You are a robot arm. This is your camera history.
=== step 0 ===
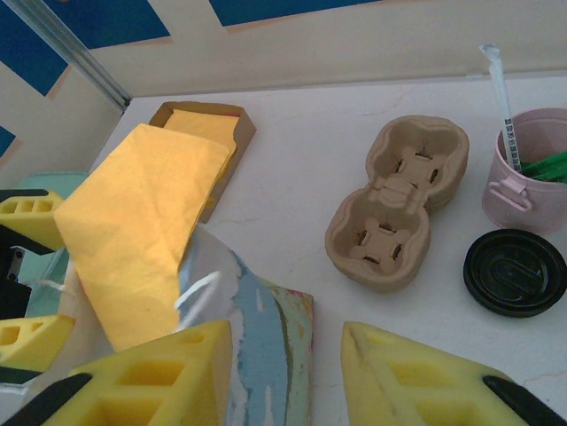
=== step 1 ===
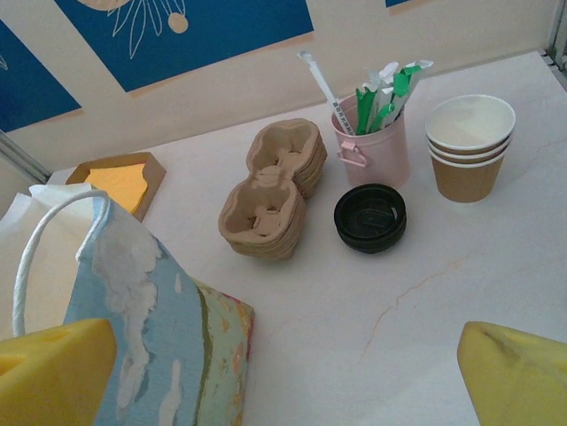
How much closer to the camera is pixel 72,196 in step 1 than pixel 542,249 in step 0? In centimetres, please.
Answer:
8.1 cm
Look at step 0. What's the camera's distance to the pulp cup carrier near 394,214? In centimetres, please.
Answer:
40.6 cm
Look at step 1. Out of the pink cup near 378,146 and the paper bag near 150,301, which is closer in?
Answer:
The paper bag
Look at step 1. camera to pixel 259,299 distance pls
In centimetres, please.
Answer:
47.0 cm
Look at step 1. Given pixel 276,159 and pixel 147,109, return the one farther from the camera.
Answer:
Pixel 147,109
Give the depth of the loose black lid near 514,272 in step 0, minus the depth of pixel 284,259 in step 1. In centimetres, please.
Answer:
-11.8 cm
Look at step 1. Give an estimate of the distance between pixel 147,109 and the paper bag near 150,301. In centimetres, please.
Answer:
62.7 cm
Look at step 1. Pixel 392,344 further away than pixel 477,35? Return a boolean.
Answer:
False
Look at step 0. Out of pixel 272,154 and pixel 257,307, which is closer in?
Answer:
Pixel 257,307
